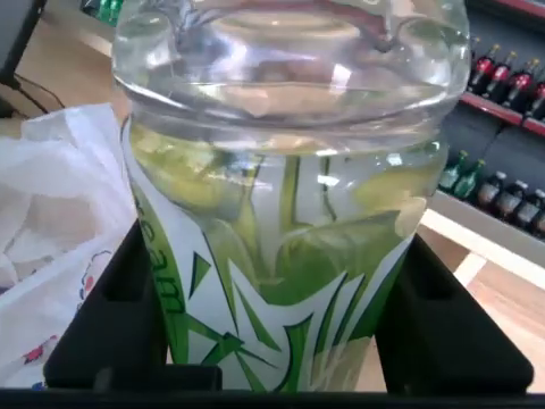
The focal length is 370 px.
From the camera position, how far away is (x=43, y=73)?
66.6cm

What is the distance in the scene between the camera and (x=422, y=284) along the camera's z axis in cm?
8.9

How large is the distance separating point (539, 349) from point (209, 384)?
0.557 meters

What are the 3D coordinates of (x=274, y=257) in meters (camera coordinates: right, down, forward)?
(0.000, 0.010, 0.071)

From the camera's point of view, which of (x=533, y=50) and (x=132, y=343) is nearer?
(x=132, y=343)

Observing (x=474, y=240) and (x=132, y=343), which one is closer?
(x=132, y=343)

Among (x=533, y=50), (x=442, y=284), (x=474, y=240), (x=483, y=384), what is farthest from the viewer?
(x=533, y=50)

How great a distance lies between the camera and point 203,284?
0.074 m

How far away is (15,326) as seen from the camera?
0.213 metres

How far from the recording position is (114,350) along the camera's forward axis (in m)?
0.066

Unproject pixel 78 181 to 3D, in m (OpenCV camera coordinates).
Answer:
(-0.192, -0.023, 0.351)

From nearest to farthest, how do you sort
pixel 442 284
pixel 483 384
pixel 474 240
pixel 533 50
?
1. pixel 483 384
2. pixel 442 284
3. pixel 474 240
4. pixel 533 50

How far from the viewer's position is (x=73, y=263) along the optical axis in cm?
25.2

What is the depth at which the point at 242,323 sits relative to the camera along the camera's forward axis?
0.249 ft

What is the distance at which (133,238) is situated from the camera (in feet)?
0.311

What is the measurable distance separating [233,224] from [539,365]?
1.856ft

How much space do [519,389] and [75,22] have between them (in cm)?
66.0

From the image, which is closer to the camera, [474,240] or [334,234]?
[334,234]

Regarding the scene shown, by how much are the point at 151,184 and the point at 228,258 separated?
0.021m

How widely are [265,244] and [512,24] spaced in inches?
63.11

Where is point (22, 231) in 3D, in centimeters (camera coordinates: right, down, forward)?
(-24.3, 2.6, 33.7)

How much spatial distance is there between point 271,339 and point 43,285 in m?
0.218

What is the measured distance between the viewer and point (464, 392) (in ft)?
0.217
